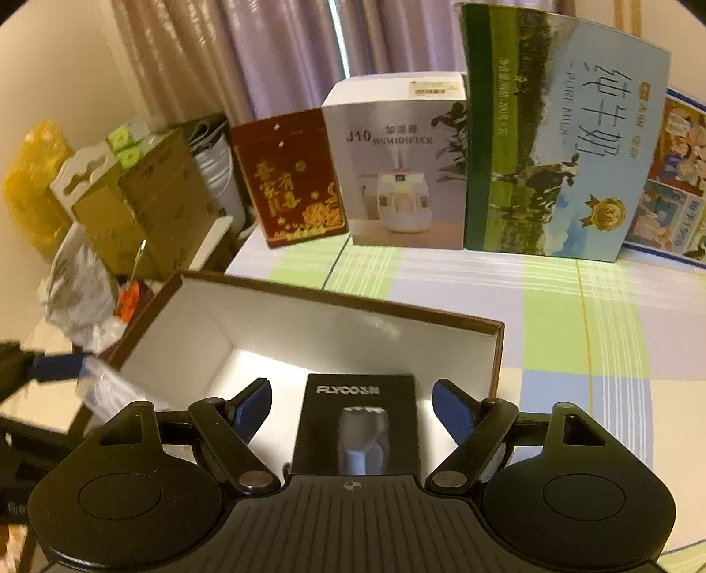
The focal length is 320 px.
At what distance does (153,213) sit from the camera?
0.817 m

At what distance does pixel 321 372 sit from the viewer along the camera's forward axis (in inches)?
11.15

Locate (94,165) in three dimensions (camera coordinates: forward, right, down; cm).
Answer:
(87.2, -95.6, -51.8)

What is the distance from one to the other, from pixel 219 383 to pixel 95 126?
1.542 meters

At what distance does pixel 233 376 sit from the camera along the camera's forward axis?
30.5 centimetres

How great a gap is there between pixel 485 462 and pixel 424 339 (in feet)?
0.435

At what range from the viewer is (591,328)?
0.265 meters

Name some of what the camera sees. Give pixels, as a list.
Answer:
- yellow plastic bag [35,185]

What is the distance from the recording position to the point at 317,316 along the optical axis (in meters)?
0.217

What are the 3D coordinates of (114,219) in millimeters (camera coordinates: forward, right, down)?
(739, -668, -241)

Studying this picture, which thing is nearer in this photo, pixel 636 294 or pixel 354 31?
pixel 636 294

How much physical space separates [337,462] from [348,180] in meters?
0.264

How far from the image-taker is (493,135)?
245mm

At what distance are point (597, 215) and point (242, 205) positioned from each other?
4.665ft

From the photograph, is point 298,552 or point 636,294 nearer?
point 298,552

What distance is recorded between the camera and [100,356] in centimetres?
67.0

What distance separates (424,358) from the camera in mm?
208

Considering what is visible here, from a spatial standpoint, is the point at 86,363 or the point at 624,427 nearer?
the point at 86,363
